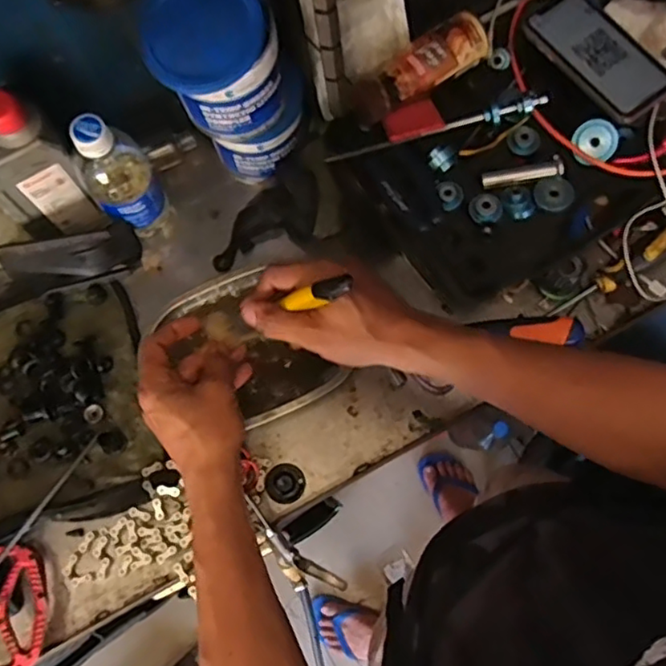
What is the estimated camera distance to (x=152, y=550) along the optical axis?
0.562 meters

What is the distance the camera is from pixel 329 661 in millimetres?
1312

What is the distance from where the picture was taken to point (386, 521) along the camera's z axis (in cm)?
145.8

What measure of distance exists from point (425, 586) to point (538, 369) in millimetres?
250

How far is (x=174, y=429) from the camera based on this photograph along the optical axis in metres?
0.465

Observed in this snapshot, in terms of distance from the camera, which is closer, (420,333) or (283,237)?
(420,333)

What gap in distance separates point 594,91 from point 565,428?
0.354 metres

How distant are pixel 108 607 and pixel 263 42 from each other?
521mm

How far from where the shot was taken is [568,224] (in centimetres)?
66.1

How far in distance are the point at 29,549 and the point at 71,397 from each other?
14.7cm

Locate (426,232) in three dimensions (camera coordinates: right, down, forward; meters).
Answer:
(0.091, -0.097, 0.600)

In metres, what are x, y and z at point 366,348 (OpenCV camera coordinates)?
(0.025, 0.013, 0.456)

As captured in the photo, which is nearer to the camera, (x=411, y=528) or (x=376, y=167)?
(x=376, y=167)

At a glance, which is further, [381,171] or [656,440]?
[381,171]

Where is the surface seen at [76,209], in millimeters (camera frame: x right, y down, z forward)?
(-253, -120, 615)

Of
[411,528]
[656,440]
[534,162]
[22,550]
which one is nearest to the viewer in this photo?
[656,440]

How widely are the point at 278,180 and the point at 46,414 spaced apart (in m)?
0.328

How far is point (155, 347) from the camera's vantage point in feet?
1.639

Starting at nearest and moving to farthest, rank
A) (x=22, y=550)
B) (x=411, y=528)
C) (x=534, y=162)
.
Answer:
(x=22, y=550)
(x=534, y=162)
(x=411, y=528)

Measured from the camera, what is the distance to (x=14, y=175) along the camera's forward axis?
20.81 inches

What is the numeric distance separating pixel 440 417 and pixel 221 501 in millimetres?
253

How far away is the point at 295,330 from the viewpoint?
18.25 inches

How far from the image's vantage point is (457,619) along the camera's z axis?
0.441 m
